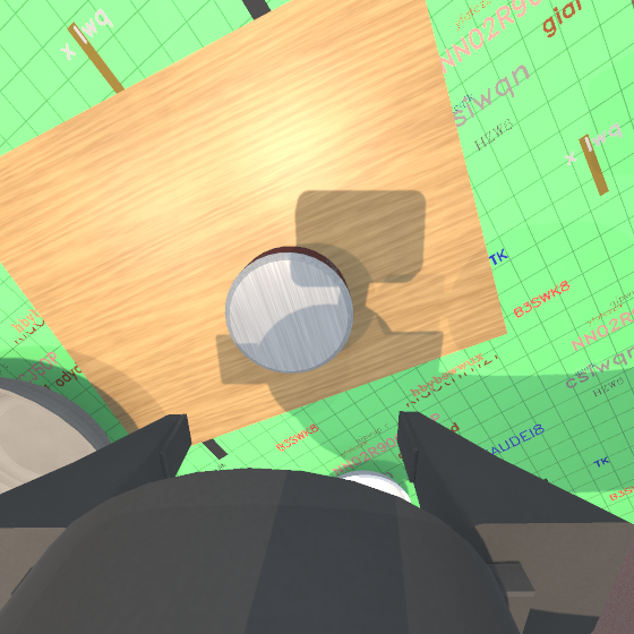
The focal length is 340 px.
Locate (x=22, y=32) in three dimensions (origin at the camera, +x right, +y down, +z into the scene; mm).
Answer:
(-172, -166, 199)

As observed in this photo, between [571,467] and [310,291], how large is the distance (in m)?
0.295

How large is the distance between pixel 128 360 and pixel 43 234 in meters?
0.106

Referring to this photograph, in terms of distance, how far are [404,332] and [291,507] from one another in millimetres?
234

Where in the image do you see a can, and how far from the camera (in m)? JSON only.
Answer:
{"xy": [290, 310], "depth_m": 0.221}

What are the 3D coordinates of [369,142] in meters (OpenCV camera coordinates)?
(0.034, -0.111, 0.218)

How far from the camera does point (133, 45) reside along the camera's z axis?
20.1 centimetres

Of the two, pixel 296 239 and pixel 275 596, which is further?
pixel 296 239

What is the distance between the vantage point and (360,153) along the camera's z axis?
22.0 cm

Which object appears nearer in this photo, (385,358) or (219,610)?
(219,610)

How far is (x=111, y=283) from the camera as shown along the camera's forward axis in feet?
0.823

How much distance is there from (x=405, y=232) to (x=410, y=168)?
4.1cm

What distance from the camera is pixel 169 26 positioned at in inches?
7.80

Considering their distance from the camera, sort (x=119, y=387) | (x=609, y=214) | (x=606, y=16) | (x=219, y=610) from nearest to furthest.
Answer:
1. (x=219, y=610)
2. (x=606, y=16)
3. (x=609, y=214)
4. (x=119, y=387)

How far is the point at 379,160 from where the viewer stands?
0.727 ft

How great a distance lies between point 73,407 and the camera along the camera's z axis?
247 millimetres

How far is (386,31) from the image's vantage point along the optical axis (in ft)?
0.649

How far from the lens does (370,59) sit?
0.203 meters
